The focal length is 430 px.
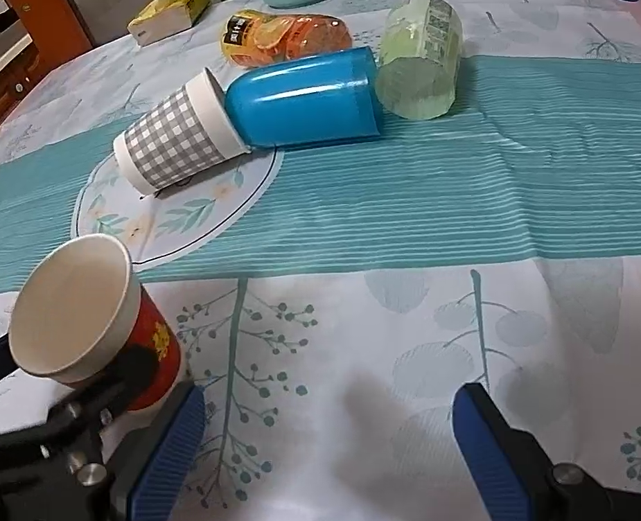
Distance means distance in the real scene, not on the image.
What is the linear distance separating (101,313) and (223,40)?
32.5 centimetres

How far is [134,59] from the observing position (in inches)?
21.75

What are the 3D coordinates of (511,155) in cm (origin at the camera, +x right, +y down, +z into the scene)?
(12.4, -6.9, 25.2)

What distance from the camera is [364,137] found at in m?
0.290

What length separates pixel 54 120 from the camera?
50.2cm

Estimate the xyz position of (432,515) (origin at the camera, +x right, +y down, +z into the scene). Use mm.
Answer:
(45, 103, 145)

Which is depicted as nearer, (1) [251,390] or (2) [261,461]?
(2) [261,461]

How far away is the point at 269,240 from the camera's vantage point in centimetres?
25.4

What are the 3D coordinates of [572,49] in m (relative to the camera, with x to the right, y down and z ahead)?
(0.241, -0.207, 0.321)

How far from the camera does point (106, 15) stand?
67.0 cm

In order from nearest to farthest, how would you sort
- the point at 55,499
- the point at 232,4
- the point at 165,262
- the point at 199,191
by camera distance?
the point at 55,499
the point at 165,262
the point at 199,191
the point at 232,4

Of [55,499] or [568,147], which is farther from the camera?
[568,147]

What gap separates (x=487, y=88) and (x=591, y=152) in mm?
102

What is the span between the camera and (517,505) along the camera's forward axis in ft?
0.226

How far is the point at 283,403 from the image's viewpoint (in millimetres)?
191

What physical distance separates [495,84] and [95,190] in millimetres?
358

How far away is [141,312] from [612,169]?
0.942 ft

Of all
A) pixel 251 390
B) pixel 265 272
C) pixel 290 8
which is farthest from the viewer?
pixel 290 8

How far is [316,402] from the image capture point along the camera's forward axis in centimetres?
18.8

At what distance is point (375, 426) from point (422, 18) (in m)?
0.275

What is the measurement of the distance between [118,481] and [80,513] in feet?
0.042

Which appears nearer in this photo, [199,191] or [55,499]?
[55,499]

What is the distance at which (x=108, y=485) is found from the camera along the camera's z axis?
7.2cm
